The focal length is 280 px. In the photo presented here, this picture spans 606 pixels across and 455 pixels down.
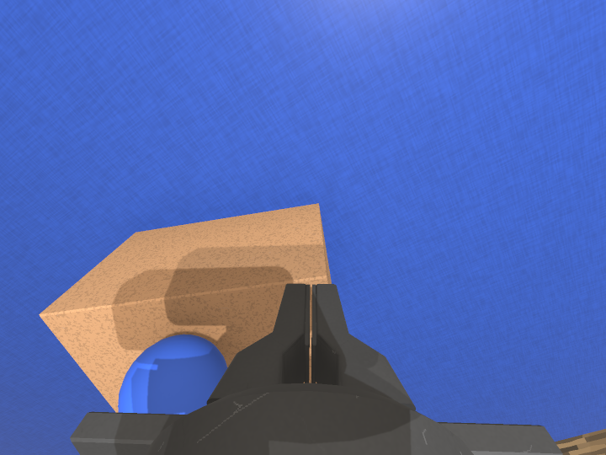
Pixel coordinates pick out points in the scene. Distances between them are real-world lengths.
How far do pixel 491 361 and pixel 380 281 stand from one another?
0.15 m

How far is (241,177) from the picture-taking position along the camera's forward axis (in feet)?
0.61

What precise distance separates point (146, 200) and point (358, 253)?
0.519 feet

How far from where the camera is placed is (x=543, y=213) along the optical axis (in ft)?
0.65

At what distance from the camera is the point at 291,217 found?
18.0 cm

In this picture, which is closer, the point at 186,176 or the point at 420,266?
the point at 186,176

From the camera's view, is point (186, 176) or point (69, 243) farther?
point (69, 243)

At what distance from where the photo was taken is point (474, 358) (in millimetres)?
264

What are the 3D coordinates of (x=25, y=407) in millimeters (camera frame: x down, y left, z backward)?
(198, 305, -307)

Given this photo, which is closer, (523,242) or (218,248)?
(218,248)

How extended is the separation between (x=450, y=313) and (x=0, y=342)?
0.41 metres

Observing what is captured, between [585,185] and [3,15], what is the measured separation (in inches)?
14.25

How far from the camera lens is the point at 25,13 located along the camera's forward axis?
5.85 inches

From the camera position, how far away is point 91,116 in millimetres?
171

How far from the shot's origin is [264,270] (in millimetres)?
132

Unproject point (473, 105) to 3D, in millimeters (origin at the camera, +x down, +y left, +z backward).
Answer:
(-73, -102, -166)

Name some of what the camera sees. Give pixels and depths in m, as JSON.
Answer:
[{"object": "box", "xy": [188, 289], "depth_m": 0.129}, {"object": "ball", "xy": [172, 377], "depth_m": 0.104}]

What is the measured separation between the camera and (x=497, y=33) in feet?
0.49
